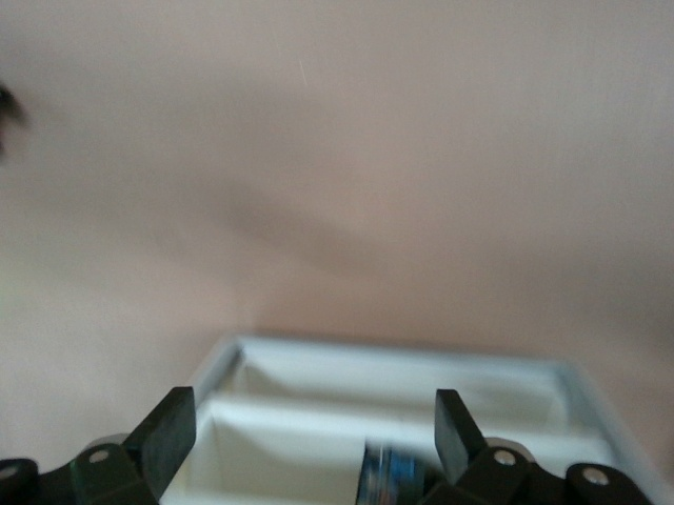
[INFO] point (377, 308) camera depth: 0.332 m
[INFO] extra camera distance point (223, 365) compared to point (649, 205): 0.050 m
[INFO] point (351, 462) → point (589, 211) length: 0.235 m
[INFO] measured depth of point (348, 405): 0.337 m
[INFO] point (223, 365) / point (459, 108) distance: 0.255 m
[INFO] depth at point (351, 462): 0.274 m
